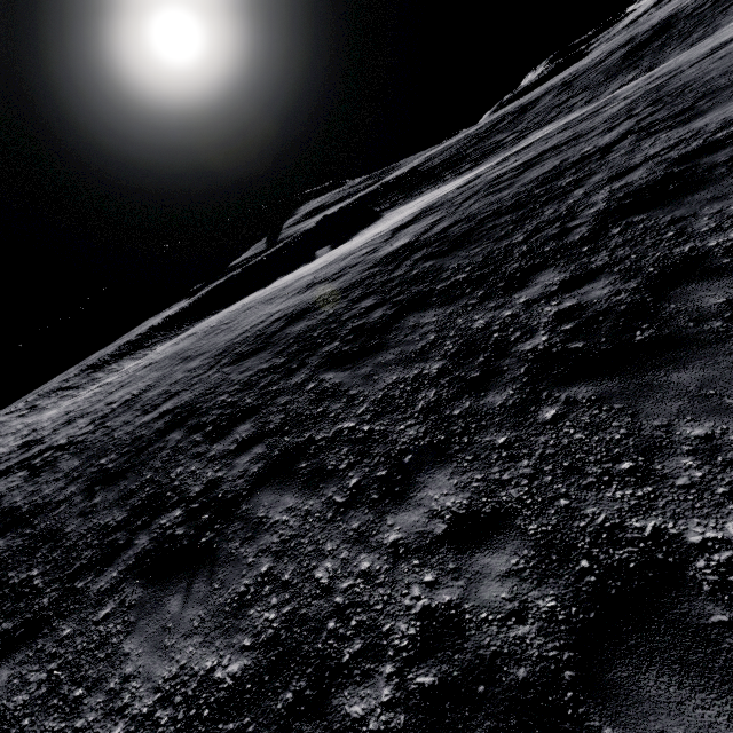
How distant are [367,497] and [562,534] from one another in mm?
1973

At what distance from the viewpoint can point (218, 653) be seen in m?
3.46

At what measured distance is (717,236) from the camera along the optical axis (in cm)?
477

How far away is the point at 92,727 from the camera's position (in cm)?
344

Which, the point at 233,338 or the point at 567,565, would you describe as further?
the point at 233,338

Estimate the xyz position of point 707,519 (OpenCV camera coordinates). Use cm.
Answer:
(241, 108, 259)

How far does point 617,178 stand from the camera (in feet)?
25.0

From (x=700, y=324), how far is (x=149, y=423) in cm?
1044

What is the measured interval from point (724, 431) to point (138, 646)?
236 inches

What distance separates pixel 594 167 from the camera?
8.77m

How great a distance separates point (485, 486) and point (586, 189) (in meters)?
7.58

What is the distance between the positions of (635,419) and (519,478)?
1187 millimetres

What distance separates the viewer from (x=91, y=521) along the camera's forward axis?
6.53 metres

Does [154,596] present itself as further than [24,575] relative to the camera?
No

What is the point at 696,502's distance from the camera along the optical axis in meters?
2.69

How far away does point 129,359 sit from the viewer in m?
21.1

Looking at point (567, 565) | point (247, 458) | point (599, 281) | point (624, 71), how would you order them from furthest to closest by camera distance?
point (624, 71) → point (247, 458) → point (599, 281) → point (567, 565)

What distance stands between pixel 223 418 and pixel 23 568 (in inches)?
158

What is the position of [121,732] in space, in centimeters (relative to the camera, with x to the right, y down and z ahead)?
(-219, 328, 328)

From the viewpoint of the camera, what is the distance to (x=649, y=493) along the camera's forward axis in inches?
113

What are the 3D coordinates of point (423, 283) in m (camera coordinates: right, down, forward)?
(1.27, -1.85, 8.19)

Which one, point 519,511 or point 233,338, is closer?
point 519,511

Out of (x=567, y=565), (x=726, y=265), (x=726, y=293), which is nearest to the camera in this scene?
(x=567, y=565)
